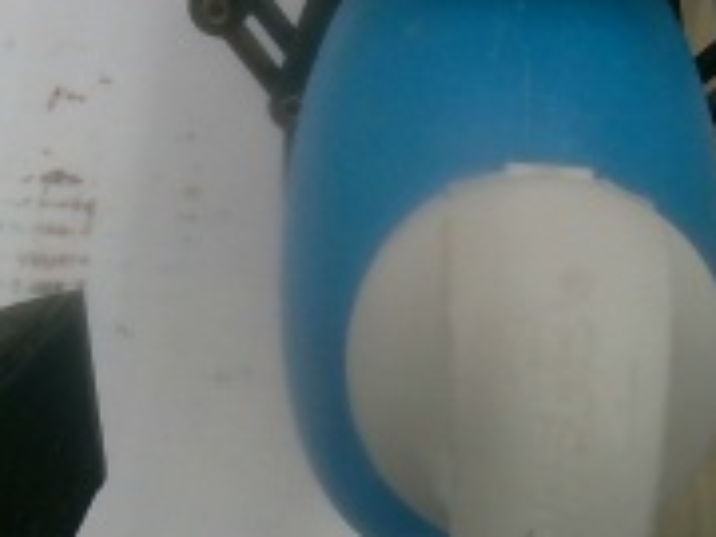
Q1. Find the distance between point [586, 359] and the camera. [cm] Just the number.
A1. 7.0

Q2. How far is point [53, 336] from point [586, 359]? [cm] Just the number.
A2. 5.4

Q3. What distance separates point [169, 248] from the camera? [cm] Just the number.
A3. 36.5

